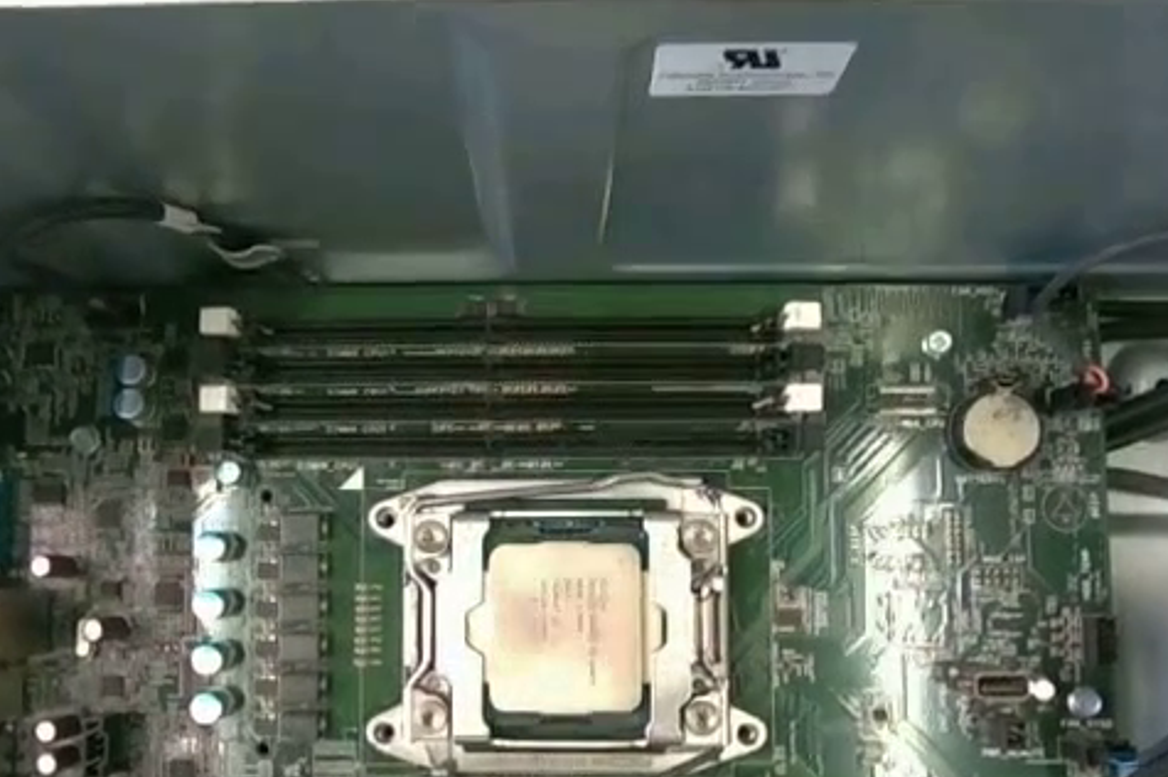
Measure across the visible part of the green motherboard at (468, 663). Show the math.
Physical span ≈ 28.2 cm
Edges: (30, 678), (1111, 643)
Apparent span = √((1111 − 30)² + (678 − 643)²) = 1082 px
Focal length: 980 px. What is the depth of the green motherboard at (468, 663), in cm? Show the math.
Depth = focal length × physical span / apparent span = 980 × 28.2 / 1082 = 25.5 cm
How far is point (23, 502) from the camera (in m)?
0.260
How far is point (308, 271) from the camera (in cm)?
25.9
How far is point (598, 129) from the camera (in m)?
0.173
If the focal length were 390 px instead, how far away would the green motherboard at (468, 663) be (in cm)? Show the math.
Depth = focal length × physical span / apparent span = 390 × 28.2 / 1082 = 10.2 cm
